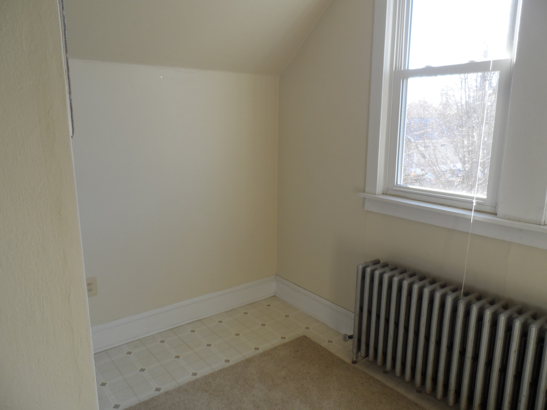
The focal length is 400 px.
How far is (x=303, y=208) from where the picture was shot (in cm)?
286

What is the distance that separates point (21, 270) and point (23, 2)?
52 cm

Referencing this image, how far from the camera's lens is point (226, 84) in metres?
2.69

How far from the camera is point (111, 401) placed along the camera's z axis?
2021 mm

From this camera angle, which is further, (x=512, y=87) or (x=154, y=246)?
(x=154, y=246)

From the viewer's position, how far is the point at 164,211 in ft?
8.45

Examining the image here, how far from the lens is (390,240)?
229 centimetres

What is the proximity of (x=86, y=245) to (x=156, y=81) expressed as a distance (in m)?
1.05

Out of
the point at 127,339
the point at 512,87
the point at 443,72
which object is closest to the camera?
the point at 512,87

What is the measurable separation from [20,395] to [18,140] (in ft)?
1.74

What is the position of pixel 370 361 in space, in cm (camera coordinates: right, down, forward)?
(54, 87, 221)

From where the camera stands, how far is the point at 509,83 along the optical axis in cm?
172

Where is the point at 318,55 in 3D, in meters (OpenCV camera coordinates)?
(0.29, -0.96, 2.56)

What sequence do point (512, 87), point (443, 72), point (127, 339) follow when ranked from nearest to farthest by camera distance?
point (512, 87) → point (443, 72) → point (127, 339)

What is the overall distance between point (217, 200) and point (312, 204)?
2.20 feet

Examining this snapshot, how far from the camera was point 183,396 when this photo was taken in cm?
204

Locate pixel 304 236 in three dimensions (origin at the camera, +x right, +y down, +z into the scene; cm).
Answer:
(22, 23, 289)

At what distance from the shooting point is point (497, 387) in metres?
1.67

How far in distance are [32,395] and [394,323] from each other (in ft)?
5.51

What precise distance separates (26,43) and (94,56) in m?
1.56

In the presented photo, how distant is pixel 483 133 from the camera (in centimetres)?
184

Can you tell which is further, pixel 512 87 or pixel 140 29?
pixel 140 29

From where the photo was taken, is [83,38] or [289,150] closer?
[83,38]
